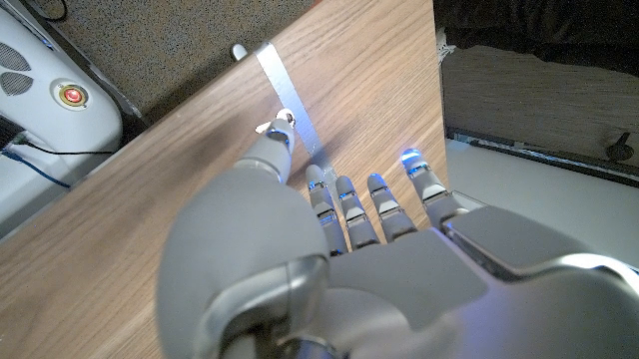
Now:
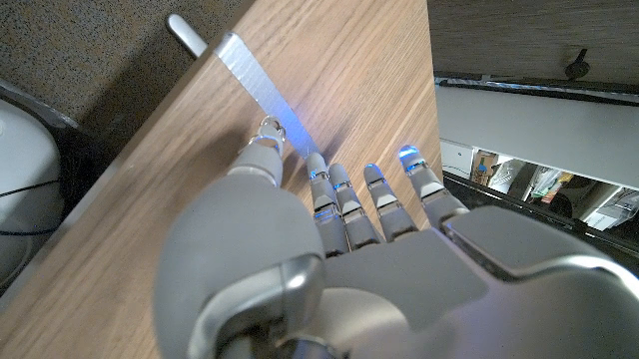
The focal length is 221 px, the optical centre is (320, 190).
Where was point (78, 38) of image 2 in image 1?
[162, 50]
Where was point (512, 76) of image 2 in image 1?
[546, 147]
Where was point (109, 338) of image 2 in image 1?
[125, 247]
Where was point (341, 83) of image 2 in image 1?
[351, 99]
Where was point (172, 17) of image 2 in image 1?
[236, 46]
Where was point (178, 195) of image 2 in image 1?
[204, 149]
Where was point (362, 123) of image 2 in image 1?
[367, 139]
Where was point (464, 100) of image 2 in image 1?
[494, 162]
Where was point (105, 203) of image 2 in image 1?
[154, 137]
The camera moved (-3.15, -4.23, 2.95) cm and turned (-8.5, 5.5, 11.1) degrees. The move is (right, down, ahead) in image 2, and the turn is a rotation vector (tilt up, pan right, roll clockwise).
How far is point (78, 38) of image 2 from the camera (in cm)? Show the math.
Same point in image 1: (162, 50)
Lens distortion: small, but non-square pixels can throw off triangulation
Depth by eye ≈ 65.5 cm
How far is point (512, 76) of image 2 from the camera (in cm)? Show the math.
Same point in image 1: (546, 147)
Lens distortion: small, but non-square pixels can throw off triangulation
Depth by eye ≈ 140.6 cm
